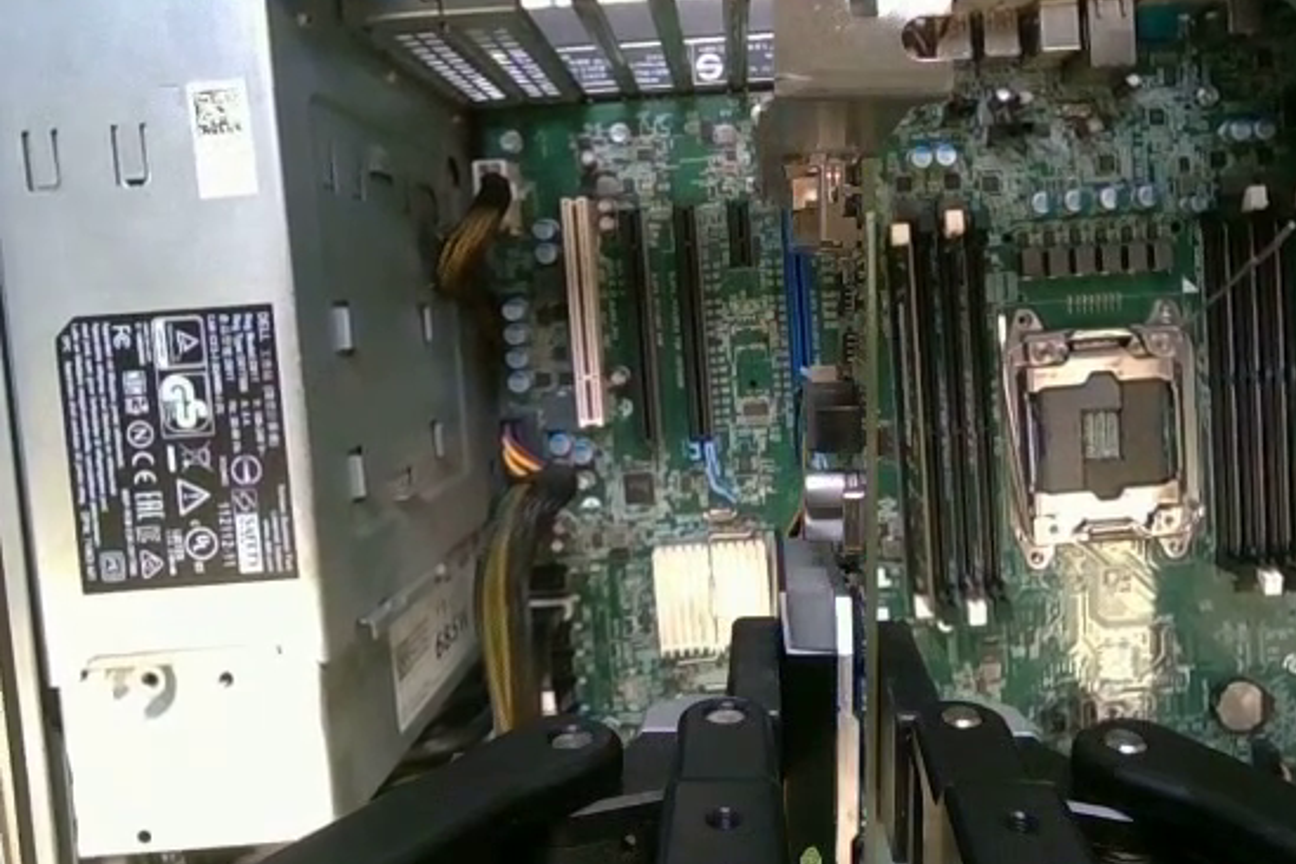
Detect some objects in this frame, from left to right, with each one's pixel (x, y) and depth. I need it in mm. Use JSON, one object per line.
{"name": "black yellow cable bundle", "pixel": [463, 253], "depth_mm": 290}
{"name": "black yellow cable bundle", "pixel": [527, 508], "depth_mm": 285}
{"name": "black memory slot", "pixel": [631, 230], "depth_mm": 352}
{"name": "black memory slot", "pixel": [688, 239], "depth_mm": 355}
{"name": "black memory slot", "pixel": [912, 430], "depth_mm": 360}
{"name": "black memory slot", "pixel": [926, 256], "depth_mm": 354}
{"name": "black memory slot", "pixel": [957, 430], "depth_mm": 360}
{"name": "black memory slot", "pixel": [976, 272], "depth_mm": 355}
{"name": "black memory slot", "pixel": [1221, 352], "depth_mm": 363}
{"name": "black memory slot", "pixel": [1252, 419], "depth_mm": 364}
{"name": "black memory slot", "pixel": [1268, 454], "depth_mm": 364}
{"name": "black memory slot", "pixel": [1271, 282], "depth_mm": 362}

